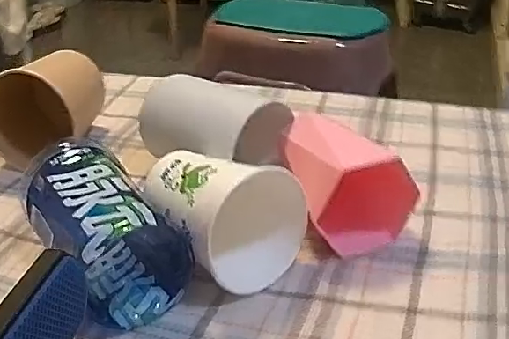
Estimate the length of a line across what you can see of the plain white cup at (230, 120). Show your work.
Actual size ≈ 11.2 cm
Endpoints: (139, 113), (291, 125)
Apparent size = √((291 - 139)² + (125 - 113)²) = 152 px
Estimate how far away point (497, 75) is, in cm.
193.6
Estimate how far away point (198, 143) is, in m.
0.353
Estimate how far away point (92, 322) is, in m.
0.259
